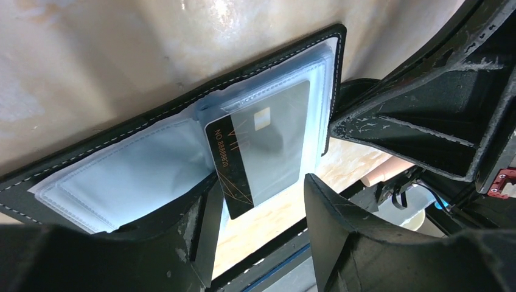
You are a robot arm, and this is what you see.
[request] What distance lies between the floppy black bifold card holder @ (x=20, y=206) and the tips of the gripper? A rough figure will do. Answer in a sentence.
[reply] From the end effector fingertips to the floppy black bifold card holder @ (x=20, y=206) it is 10 centimetres.
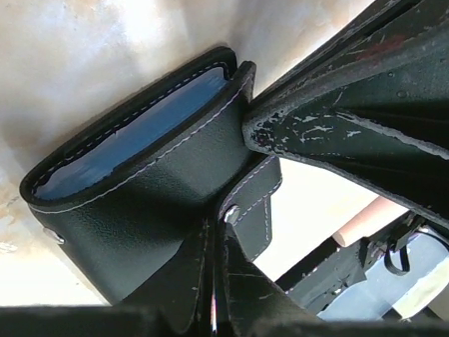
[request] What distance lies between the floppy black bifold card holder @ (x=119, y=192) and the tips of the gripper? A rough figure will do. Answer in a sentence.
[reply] From the end effector fingertips to the floppy black bifold card holder @ (x=119, y=192) it is 4 centimetres.
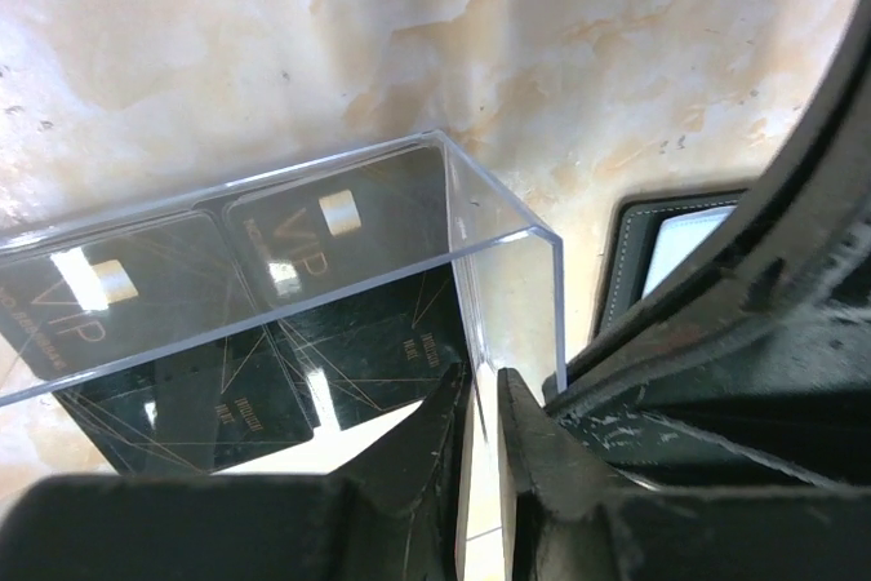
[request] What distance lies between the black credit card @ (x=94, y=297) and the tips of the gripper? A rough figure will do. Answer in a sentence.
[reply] From the end effector fingertips to the black credit card @ (x=94, y=297) it is 10 centimetres.
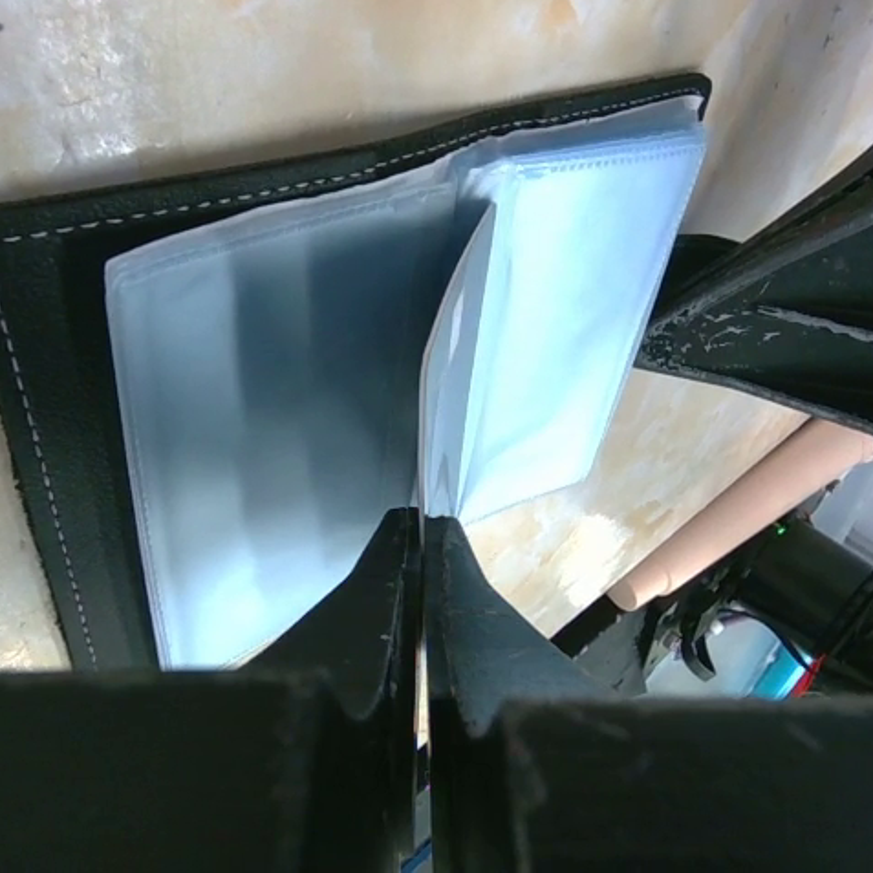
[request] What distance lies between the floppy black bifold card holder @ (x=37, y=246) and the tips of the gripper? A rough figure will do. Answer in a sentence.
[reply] From the end effector fingertips to the floppy black bifold card holder @ (x=37, y=246) it is 8 centimetres.
